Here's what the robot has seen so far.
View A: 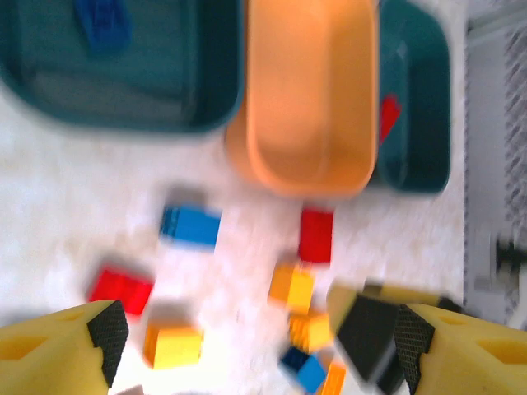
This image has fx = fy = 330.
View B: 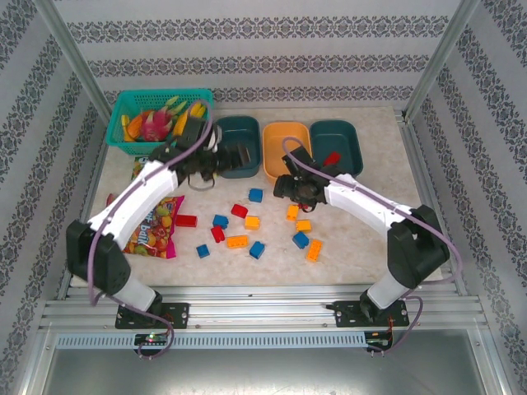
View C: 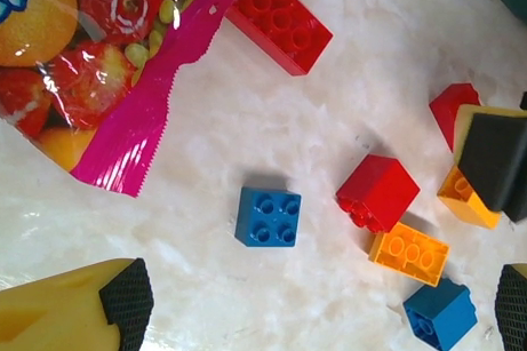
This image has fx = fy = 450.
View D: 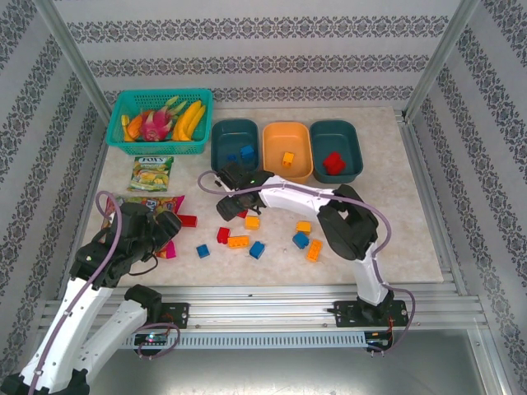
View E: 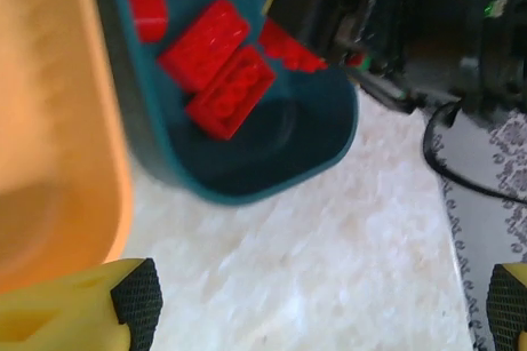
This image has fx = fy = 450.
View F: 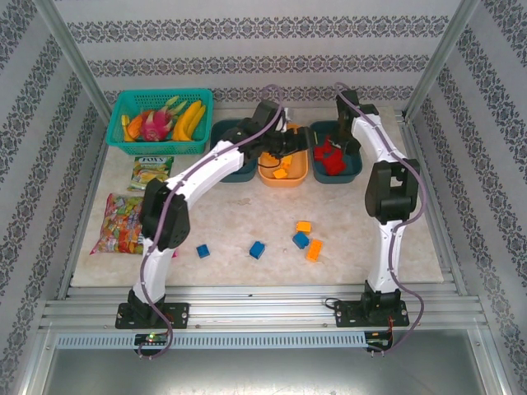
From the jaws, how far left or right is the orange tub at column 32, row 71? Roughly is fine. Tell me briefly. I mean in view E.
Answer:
I'd say 16 centimetres left.
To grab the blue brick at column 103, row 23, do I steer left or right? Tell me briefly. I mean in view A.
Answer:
My answer: left.
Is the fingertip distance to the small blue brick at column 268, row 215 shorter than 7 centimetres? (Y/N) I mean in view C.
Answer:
N.
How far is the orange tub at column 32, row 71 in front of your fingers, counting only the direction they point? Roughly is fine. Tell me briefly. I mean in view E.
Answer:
16 centimetres ahead.
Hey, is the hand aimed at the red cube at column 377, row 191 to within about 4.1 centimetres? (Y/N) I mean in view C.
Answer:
N.
